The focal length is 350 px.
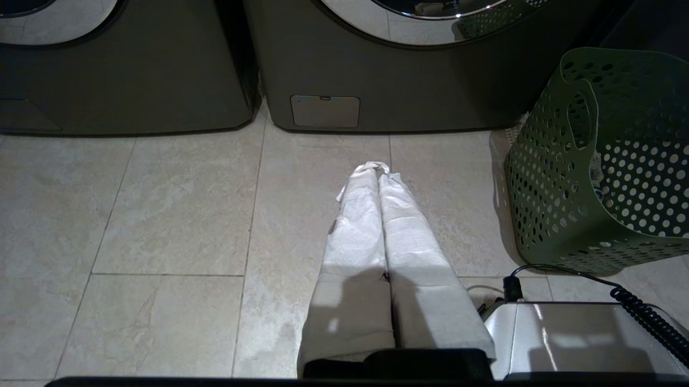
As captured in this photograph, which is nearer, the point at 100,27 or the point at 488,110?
the point at 100,27

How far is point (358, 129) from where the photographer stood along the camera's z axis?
2.983ft

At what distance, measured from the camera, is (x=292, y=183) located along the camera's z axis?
2.858ft

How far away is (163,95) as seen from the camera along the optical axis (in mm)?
779

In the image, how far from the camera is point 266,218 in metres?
0.825

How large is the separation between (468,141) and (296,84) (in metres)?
0.479

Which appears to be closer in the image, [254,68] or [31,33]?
[31,33]

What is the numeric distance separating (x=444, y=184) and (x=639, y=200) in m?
0.407

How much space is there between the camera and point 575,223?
57.8 cm

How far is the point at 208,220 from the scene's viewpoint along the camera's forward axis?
2.677 ft

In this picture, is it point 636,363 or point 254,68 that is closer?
point 636,363

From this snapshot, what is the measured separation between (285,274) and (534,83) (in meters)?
0.711

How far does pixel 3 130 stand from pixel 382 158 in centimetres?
95.1

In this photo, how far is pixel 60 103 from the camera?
779 millimetres

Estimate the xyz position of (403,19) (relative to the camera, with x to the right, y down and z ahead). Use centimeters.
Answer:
(10.3, -31.3, 61.2)

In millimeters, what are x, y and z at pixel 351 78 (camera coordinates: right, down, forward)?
(15, -256, 755)

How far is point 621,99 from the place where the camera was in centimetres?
73.9

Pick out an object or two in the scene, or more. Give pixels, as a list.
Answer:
- basket (598, 160)
